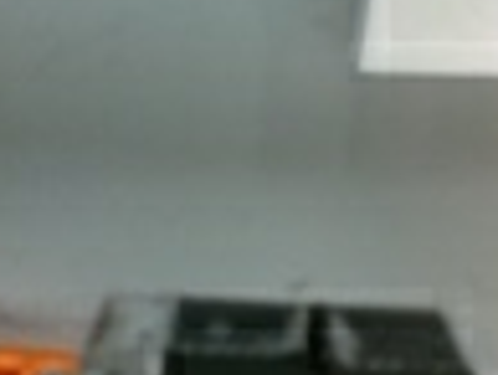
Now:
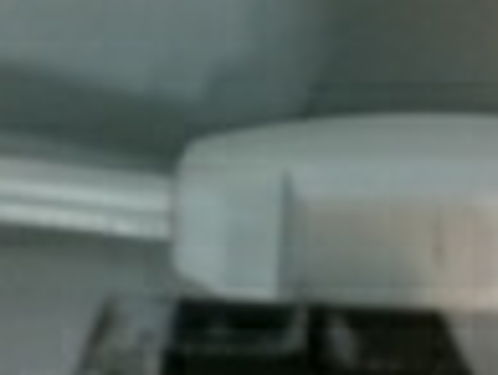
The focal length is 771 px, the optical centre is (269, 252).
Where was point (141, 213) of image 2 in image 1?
out of view
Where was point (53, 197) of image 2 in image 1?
out of view
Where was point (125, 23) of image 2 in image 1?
out of view
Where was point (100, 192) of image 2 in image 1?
out of view
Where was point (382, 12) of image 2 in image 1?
out of view
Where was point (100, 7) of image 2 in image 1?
out of view
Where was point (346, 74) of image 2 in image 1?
out of view
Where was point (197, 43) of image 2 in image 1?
out of view
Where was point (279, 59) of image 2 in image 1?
out of view
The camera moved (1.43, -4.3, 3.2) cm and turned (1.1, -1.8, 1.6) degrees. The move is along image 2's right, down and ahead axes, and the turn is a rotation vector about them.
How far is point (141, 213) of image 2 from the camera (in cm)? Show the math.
Same point in image 1: out of view, so can't triangulate
Estimated depth ≈ 7.6 cm
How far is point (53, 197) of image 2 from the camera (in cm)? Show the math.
Same point in image 1: out of view, so can't triangulate
Estimated depth ≈ 7.6 cm
